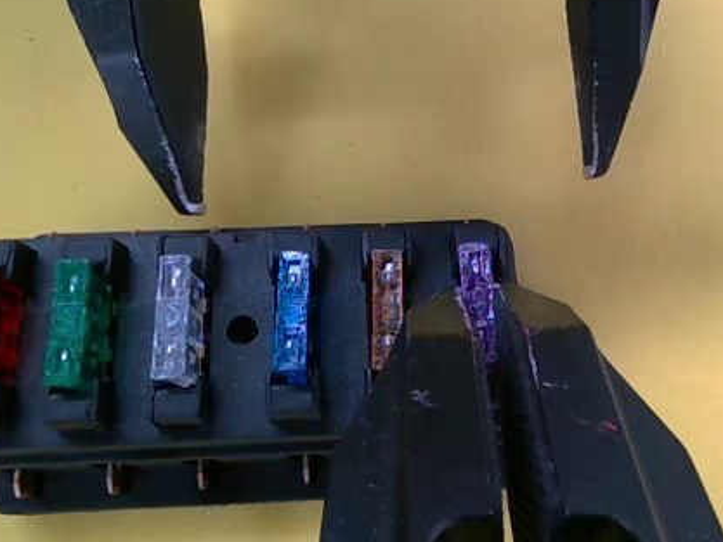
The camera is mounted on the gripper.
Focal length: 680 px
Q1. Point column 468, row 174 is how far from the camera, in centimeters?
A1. 14

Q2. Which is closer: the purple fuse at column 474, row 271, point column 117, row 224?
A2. purple fuse at column 474, row 271

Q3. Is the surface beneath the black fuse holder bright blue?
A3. No, the surface is a yellowish tan colour.

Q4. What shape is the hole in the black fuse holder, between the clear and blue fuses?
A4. Round

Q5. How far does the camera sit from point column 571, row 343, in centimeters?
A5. 7

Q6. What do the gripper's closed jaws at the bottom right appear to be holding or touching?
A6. They appear to be at the purple fuse on the right end of the black holder.

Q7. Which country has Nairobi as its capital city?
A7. Nairobi is the capital of Kenya.

